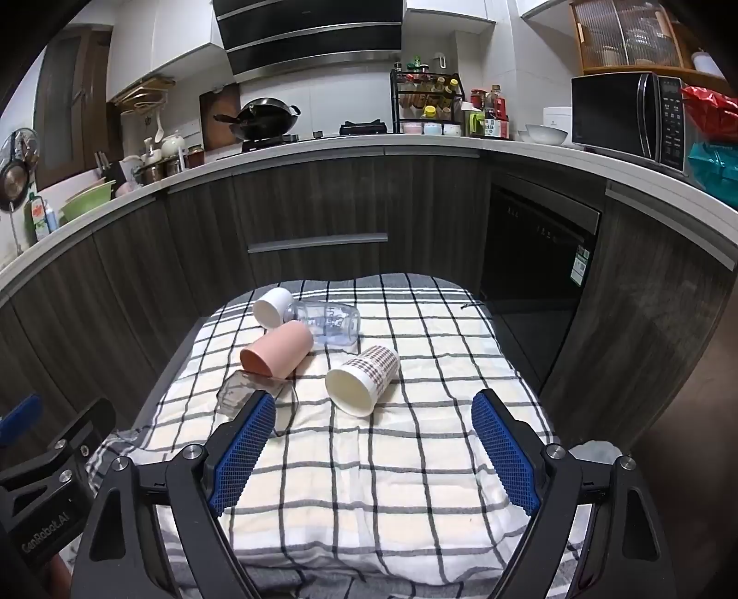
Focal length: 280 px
1. Give me the depth of the spot at (x=352, y=219). Use a full sentence.
In camera coordinates, the spot at (x=352, y=219) has a depth of 41.8 in.
2. Find the distance between the spot at (x=250, y=280) and the camera. Use a full sentence.
The photo places the spot at (x=250, y=280) at a depth of 47.1 in.
3. Estimate how far from the lens the spot at (x=563, y=419) is. Use a full sentence.
The spot at (x=563, y=419) appears at a camera distance of 22.6 in.
4. what is distance between the spot at (x=223, y=199) and the spot at (x=563, y=419)
Use a full sentence.
Measured in 3D, the distance from the spot at (x=223, y=199) to the spot at (x=563, y=419) is 54.7 in.
5. is the camera less than 10 in away from the spot at (x=550, y=206)
no
6. What's the distance to the spot at (x=223, y=199) from the camera position? Use a full sentence.
The photo places the spot at (x=223, y=199) at a depth of 38.3 in.
7. How far away does the spot at (x=224, y=491) sit from the point where this was shot? Use a full sentence.
The spot at (x=224, y=491) sits 2.5 in from the camera.
